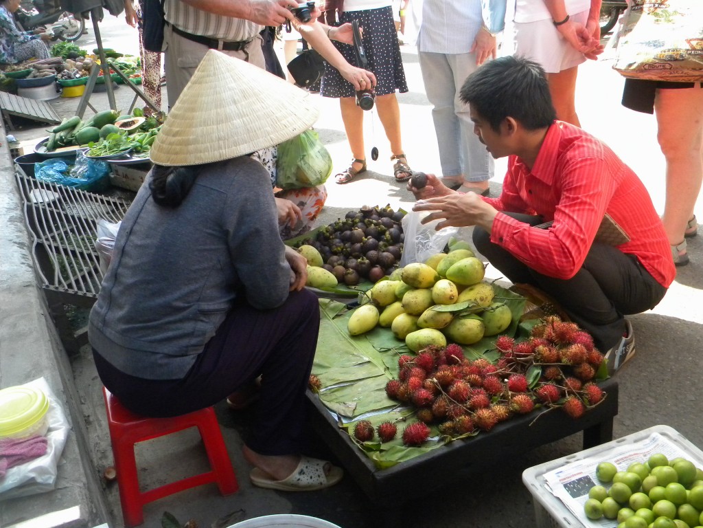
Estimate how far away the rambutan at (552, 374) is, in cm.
210.2
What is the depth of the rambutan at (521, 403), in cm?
200.6
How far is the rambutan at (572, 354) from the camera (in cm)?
211.1
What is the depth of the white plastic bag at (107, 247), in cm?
281.7
